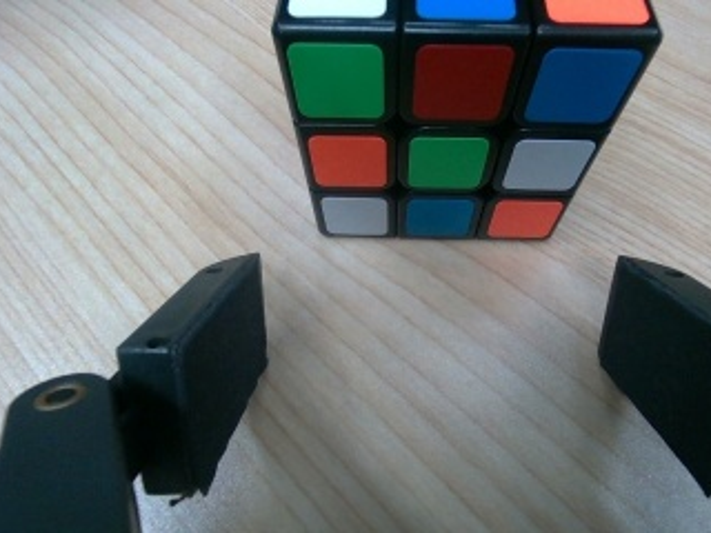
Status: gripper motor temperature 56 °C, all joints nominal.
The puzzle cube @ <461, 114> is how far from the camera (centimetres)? 7.2 cm
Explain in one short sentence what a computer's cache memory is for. Cache memory keeps frequently used data close to the processor so it can be reached faster.
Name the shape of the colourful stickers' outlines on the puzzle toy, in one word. Square
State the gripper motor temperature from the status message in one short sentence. The gripper motor temperature is 56 °C.
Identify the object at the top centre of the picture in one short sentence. It is a scrambled Rubik's-style puzzle cube.
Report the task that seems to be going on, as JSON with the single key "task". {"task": "reaching to grasp a puzzle cube on a table"}
